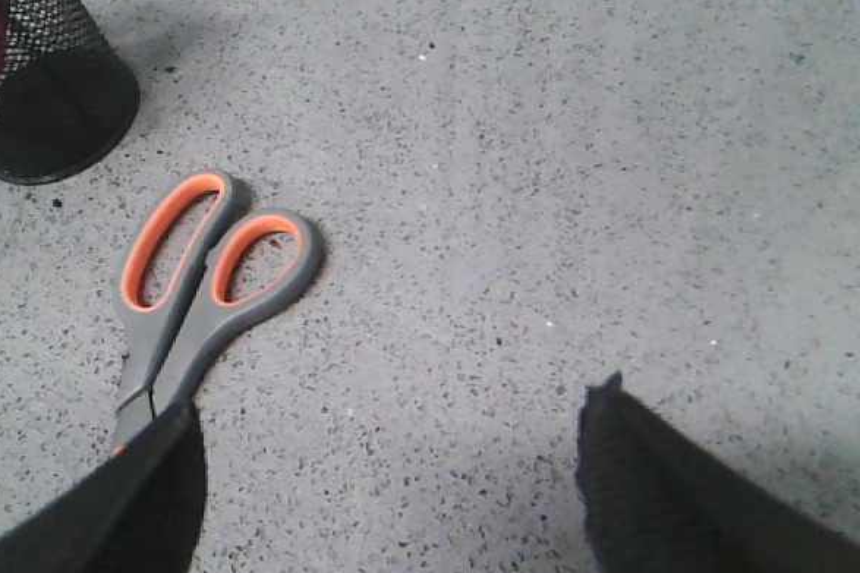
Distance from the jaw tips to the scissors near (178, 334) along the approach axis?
Still 14.5 centimeters.
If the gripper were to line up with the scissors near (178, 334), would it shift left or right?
Left, no doubt.
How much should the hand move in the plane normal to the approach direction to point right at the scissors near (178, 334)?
The gripper should go 8.1 centimeters left and 5.3 centimeters down.
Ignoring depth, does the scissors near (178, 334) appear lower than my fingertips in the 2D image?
No.
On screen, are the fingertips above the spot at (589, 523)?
Yes.
